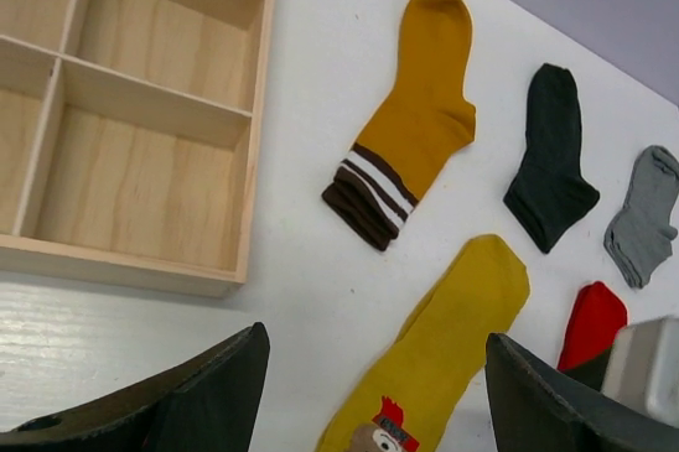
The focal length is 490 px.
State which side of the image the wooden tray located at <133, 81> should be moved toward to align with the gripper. right
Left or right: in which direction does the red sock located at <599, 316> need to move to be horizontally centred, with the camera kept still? left
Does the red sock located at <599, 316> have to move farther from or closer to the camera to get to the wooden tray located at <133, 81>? closer
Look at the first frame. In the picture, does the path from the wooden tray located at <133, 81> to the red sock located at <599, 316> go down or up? down
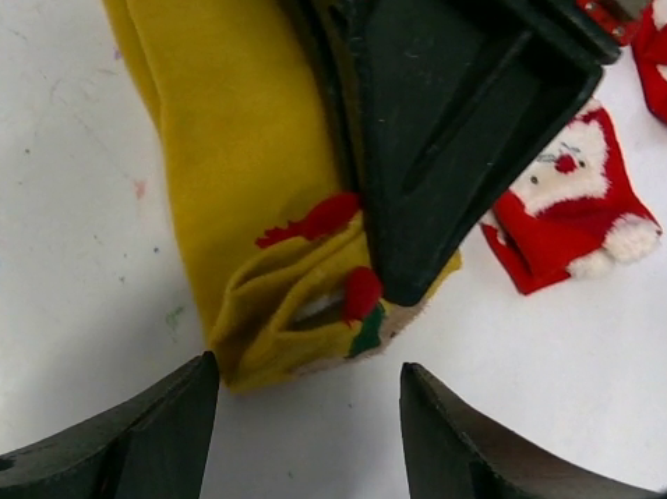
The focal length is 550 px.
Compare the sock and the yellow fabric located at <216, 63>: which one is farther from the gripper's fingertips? sock
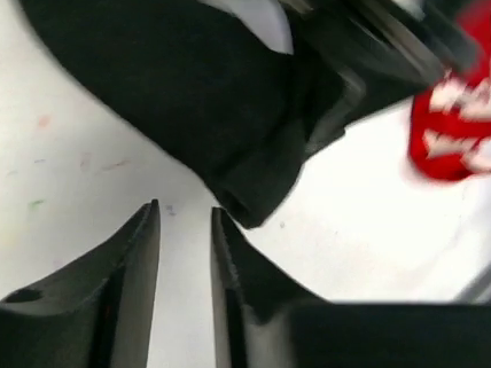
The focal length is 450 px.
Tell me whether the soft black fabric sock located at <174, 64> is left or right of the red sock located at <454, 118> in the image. left
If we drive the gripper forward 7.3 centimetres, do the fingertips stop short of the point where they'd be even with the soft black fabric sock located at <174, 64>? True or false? true
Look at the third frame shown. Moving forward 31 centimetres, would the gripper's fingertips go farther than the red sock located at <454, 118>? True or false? true
